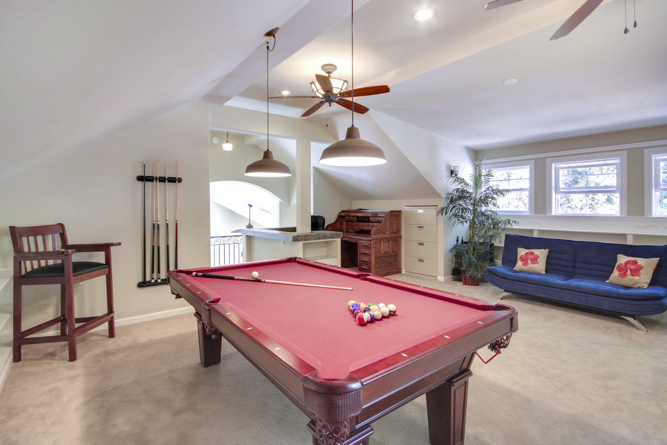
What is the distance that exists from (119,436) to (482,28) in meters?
3.72

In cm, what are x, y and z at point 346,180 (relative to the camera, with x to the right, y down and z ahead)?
(28, -88, 688)

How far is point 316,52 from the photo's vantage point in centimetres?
296

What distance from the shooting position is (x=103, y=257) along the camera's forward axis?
345 centimetres

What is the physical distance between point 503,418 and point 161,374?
94.3 inches

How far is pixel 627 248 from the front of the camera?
388cm

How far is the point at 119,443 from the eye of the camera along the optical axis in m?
1.77

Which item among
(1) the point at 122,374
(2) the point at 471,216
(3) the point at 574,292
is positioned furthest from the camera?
(2) the point at 471,216

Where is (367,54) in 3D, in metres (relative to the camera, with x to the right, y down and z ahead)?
(0.31, -1.53, 3.01)

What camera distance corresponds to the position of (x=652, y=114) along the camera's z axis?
4.02 m

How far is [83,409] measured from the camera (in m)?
2.08

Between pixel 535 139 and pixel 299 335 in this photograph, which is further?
pixel 535 139

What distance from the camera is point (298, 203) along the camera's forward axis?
16.2ft

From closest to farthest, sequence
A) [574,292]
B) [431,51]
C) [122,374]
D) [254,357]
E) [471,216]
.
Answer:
[254,357], [122,374], [431,51], [574,292], [471,216]

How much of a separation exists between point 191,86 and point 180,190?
4.62 feet

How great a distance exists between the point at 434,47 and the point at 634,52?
5.06 ft

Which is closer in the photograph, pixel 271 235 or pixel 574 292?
pixel 574 292

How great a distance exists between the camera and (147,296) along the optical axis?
12.1 ft

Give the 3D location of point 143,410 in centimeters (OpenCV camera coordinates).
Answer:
(-119, 117, 207)

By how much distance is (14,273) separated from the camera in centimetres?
262

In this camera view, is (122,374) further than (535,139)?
No

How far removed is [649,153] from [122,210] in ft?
22.0

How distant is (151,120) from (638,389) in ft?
16.0
